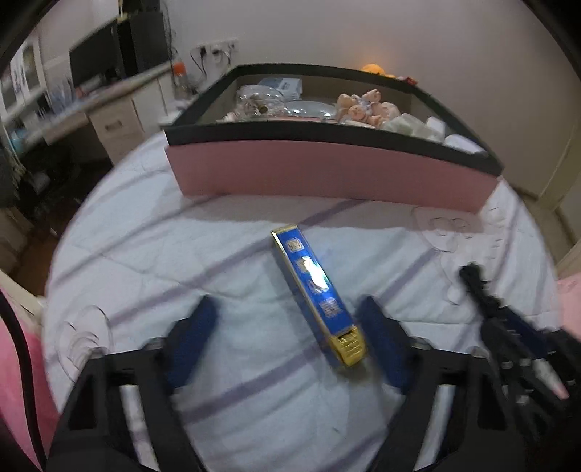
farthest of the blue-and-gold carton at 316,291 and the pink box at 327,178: the pink box
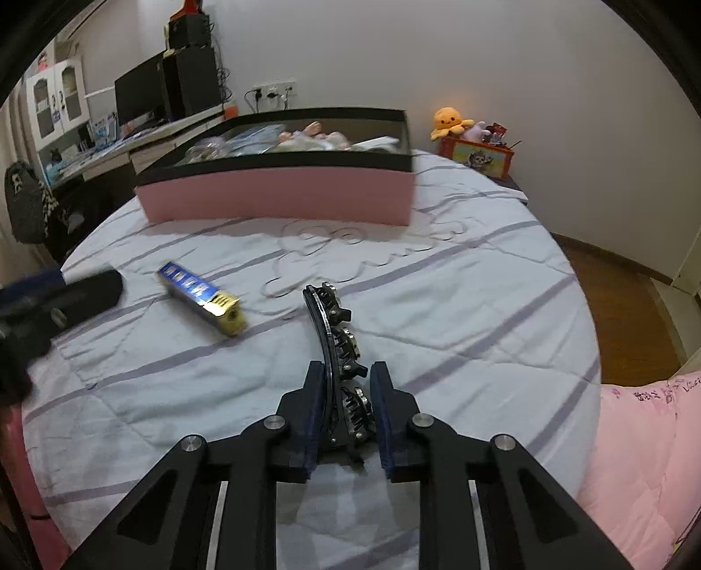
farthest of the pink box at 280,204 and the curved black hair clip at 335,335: the pink box
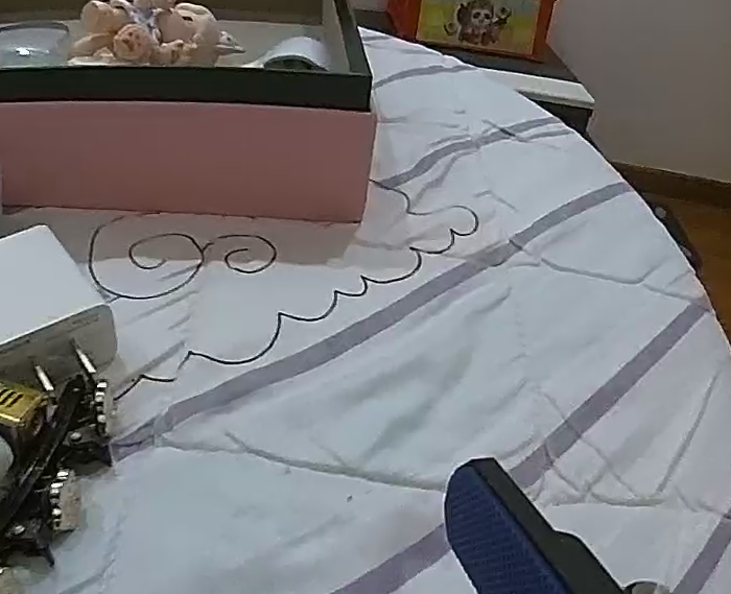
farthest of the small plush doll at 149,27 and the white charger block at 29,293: the small plush doll
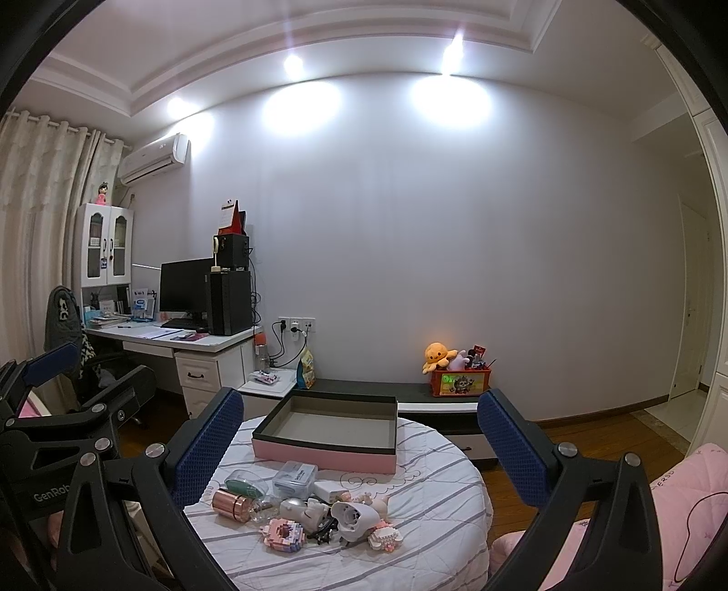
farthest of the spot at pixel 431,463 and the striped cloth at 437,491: the spot at pixel 431,463
